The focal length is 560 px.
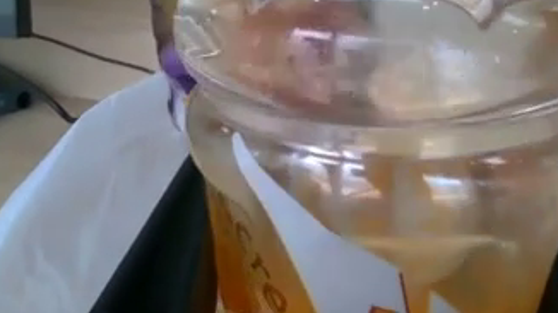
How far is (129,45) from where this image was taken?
571mm

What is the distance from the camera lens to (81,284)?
20.9cm

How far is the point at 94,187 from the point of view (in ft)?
0.70

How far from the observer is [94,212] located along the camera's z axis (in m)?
0.21

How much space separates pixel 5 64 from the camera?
629 mm

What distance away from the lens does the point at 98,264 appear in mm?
218
